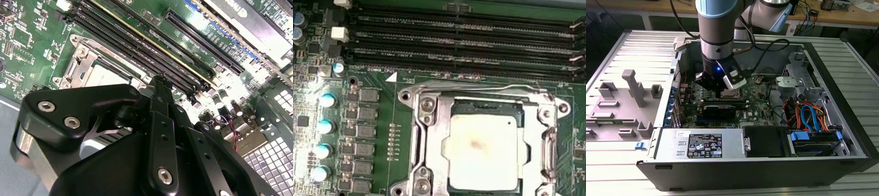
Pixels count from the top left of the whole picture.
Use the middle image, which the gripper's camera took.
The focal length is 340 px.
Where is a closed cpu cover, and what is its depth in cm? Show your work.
Position in the image: (549, 145)
Edges: (410, 147), (556, 154)
Size in pixels = sqrt((556 - 410)**2 + (154 - 147)**2) = 146 px
Actual size ~ 8.3 cm
Depth = focal length * actual size / size in pixels = 340 * 8.3 / 146 = 19.3 cm
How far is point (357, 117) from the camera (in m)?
0.196
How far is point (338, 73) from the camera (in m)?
0.195
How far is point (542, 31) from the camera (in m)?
0.204
